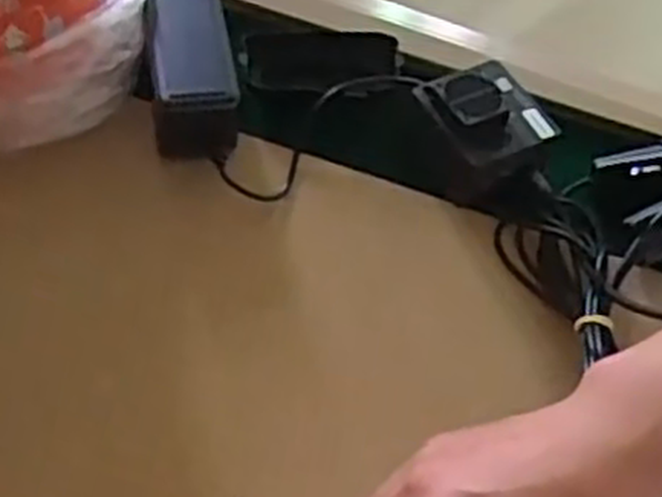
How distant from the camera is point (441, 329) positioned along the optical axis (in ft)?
2.04

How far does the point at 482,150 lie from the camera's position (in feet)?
2.06

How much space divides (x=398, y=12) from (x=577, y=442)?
46.6cm

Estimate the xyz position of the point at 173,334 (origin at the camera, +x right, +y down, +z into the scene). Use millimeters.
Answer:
(-99, 54, 602)

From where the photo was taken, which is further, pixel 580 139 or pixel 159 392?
pixel 580 139

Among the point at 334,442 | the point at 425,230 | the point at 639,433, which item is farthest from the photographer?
the point at 425,230

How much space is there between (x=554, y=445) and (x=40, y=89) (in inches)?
15.73

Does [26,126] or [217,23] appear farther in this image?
[217,23]

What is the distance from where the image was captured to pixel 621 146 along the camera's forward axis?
66.0cm

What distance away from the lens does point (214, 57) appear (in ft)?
2.10

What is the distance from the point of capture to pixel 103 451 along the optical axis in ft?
1.81

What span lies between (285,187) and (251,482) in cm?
19.5

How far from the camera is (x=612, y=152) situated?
0.66 m

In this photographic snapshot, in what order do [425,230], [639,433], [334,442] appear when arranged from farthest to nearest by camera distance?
[425,230]
[334,442]
[639,433]

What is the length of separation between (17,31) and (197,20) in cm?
12.4

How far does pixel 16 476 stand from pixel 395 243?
0.909ft

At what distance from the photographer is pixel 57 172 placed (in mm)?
618

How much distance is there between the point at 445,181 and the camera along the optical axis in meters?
0.65

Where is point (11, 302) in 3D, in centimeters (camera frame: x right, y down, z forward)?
(-19.9, 3.3, 59.4)

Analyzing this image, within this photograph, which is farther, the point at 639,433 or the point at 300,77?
the point at 300,77

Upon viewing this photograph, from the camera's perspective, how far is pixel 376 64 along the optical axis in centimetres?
69.3

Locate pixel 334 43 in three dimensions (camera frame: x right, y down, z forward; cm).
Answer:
(0.2, -14.5, 69.1)

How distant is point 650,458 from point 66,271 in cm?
39.1
